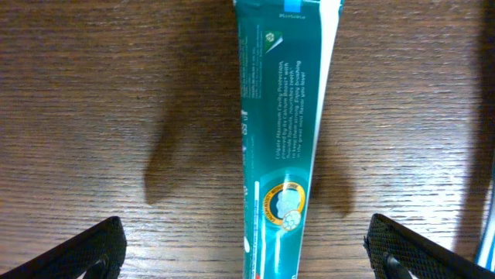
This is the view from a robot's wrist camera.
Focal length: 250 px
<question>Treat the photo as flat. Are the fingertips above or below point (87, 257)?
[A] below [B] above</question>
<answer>B</answer>
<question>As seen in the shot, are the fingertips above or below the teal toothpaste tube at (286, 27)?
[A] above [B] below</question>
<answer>B</answer>
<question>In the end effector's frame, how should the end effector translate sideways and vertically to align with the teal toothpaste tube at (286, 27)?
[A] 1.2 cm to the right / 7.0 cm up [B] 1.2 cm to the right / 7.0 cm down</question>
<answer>A</answer>
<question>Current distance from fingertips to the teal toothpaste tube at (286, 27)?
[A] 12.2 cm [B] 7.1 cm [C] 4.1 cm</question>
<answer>B</answer>
